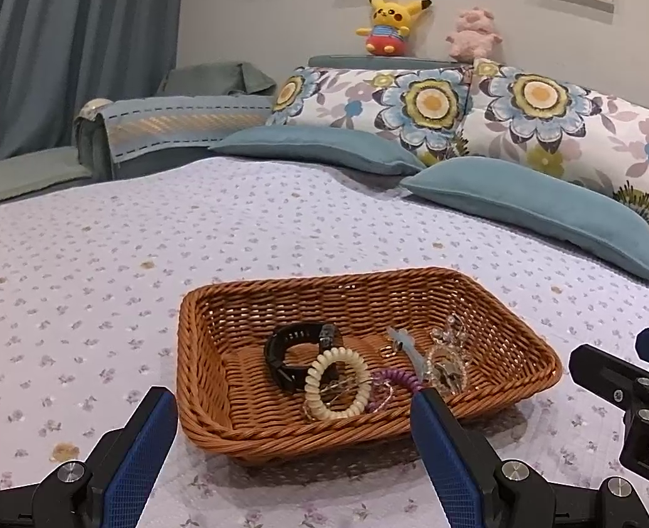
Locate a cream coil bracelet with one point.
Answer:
(336, 384)

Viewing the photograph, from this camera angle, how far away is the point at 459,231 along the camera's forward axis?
2.367 ft

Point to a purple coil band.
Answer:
[394,377]

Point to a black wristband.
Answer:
(289, 356)

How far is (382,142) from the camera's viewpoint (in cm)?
96.4

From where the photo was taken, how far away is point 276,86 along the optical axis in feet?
5.746

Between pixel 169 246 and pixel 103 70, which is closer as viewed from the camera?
pixel 169 246

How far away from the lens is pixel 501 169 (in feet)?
2.705

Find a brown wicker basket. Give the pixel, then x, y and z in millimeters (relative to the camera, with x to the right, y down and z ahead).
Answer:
(242, 431), at (-44, 90, 192)

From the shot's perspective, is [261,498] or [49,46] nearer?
[261,498]

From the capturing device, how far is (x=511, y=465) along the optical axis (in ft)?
0.254

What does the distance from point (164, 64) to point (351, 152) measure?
1932mm

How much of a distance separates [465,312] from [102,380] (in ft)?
1.162

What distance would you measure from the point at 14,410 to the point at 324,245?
493 mm

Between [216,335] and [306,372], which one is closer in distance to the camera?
[306,372]

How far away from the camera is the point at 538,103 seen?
865 millimetres

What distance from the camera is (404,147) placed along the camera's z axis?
106.0cm

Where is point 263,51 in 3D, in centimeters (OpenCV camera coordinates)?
(-29.1, -108.0, 174.0)

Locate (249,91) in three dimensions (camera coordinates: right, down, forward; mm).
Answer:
(-351, -847, 1746)

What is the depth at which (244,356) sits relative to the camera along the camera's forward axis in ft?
1.105

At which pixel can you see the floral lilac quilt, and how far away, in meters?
(54, 299), 0.383 meters

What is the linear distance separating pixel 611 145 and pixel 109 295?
3.560 ft
